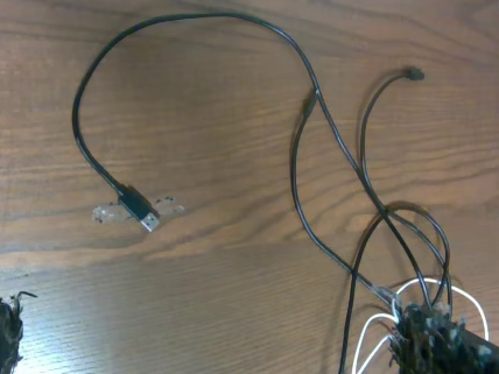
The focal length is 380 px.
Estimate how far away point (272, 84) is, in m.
0.385
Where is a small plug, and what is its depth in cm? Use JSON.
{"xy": [131, 198], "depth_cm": 33.2}
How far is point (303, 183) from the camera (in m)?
0.399
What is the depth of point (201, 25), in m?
0.359
